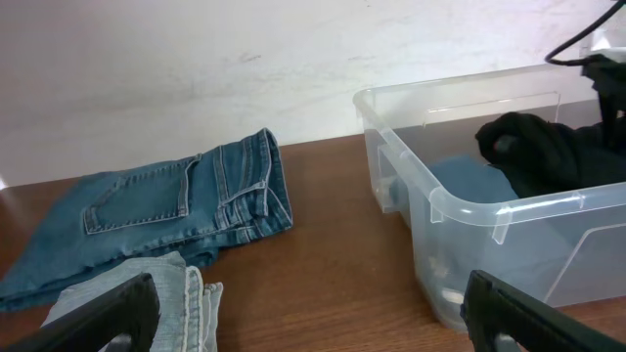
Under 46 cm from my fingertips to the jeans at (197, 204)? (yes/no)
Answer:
yes
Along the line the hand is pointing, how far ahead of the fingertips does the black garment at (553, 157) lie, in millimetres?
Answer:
228 mm along the approach axis.
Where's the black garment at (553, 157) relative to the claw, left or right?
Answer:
Right, as far as I can tell.
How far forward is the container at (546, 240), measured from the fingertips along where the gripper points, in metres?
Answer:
0.089 m from the fingertips.
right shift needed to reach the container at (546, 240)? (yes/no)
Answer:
yes
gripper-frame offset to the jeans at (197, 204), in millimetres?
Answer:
Go 144 mm left, 130 mm down and 263 mm forward.
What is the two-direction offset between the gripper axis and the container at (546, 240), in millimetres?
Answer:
Go 146 mm right and 50 mm down.
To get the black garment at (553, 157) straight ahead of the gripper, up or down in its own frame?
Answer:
Move the gripper down.
